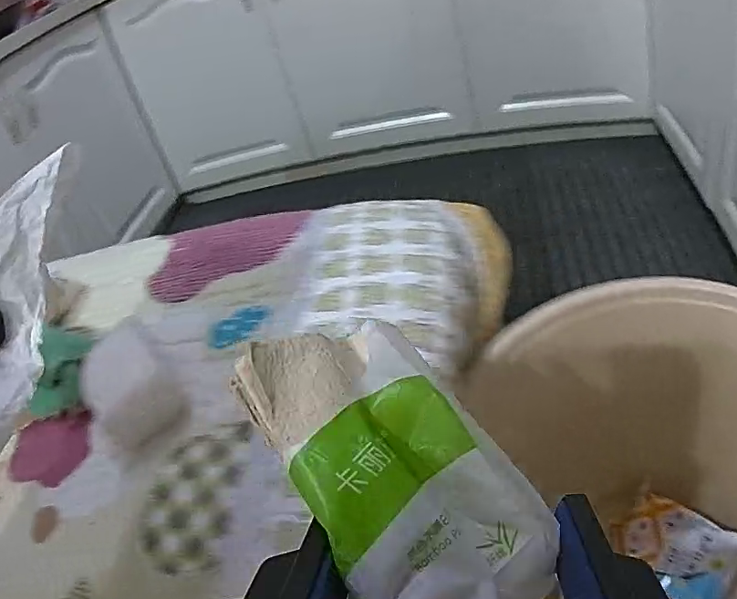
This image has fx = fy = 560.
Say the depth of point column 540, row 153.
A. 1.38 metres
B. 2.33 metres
A.
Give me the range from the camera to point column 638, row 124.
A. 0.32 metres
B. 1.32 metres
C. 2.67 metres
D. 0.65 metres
B.
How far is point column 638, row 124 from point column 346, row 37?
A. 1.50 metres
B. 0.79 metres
B.
